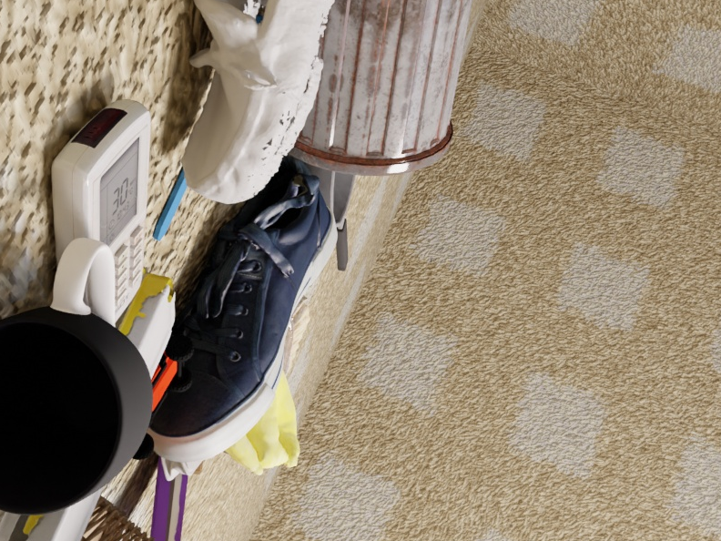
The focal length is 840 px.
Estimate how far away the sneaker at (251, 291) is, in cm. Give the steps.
Edges: (292, 159), (189, 463)
Actual size parallel to the image plane ≈ 25.8 cm
Size in pixels = √((292 - 189)² + (463 - 159)²) = 321 px
Distance = focal length × actual size / size in pixels = 840 × 25.8 / 321 = 67.5 cm
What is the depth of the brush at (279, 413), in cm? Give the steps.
Edges: (293, 319), (227, 454)
Actual size parallel to the image plane ≈ 16.2 cm
Size in pixels = √((293 - 227)² + (454 - 319)²) = 150 px
Distance = focal length × actual size / size in pixels = 840 × 16.2 / 150 = 90.7 cm
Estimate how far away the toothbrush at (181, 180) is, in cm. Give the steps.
Edges: (256, 15), (155, 240)
Actual size parallel to the image plane ≈ 16.4 cm
Size in pixels = √((256 - 155)² + (240 - 15)²) = 247 px
Distance = focal length × actual size / size in pixels = 840 × 16.4 / 247 = 55.8 cm
